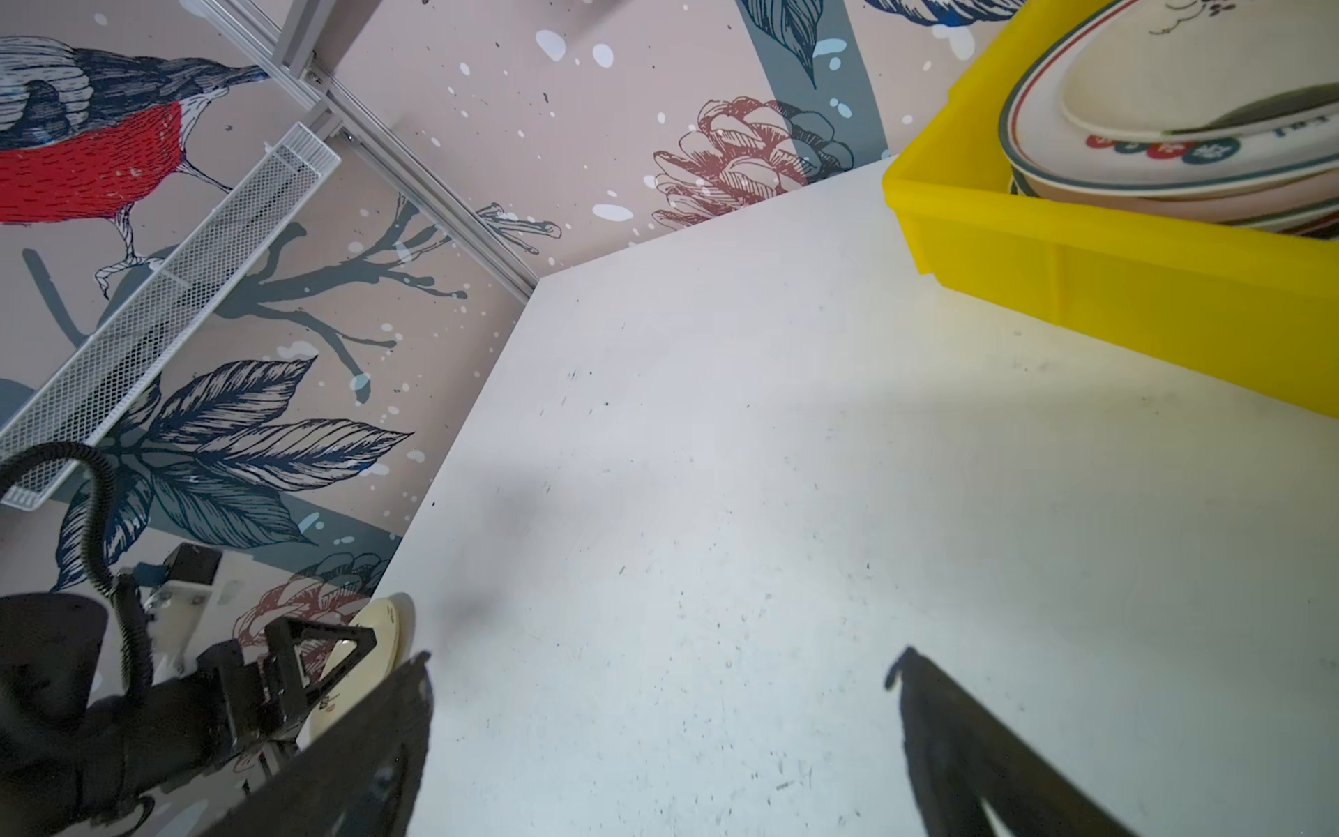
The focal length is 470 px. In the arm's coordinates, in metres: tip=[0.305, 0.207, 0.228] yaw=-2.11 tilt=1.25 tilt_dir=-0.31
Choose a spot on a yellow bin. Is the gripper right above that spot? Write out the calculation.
Yellow bin: at (1211, 298)
Going straight down, the gripper lands at: (924, 784)
Gap right in the image ≈ 0.181 m
Gap up in the image ≈ 0.143 m
Image right, in the arm's axes = (cos(yaw), sin(yaw)) = (cos(-2.11), sin(-2.11)) = (-0.513, -0.858)
Image up, in the arm's axes = (-sin(yaw), cos(yaw)) = (0.858, -0.513)
Move = gap right × image right + gap up × image up = 0.181 × (-0.513, -0.858) + 0.143 × (0.858, -0.513) = (0.030, -0.229) m
Target = tip + move = (0.305, 0.207) + (0.030, -0.229) = (0.335, -0.022) m
Length of the move = √(0.030² + (-0.229)²) = 0.231 m
Lined up (within 0.02 m)? 0.231 ≥ 0.02, so no
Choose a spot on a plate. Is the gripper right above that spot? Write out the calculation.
Plate: at (1090, 164)
Going straight down, the gripper lands at: (924, 784)
Gap right in the image ≈ 0.181 m
Gap up in the image ≈ 0.229 m
Image right, in the arm's axes = (cos(yaw), sin(yaw)) = (cos(-2.11), sin(-2.11)) = (-0.513, -0.858)
Image up, in the arm's axes = (-sin(yaw), cos(yaw)) = (0.858, -0.513)
Move = gap right × image right + gap up × image up = 0.181 × (-0.513, -0.858) + 0.229 × (0.858, -0.513) = (0.104, -0.273) m
Target = tip + move = (0.305, 0.207) + (0.104, -0.273) = (0.409, -0.066) m
Length of the move = √(0.104² + (-0.273)²) = 0.292 m
Lined up (within 0.02 m)? 0.292 ≥ 0.02, so no
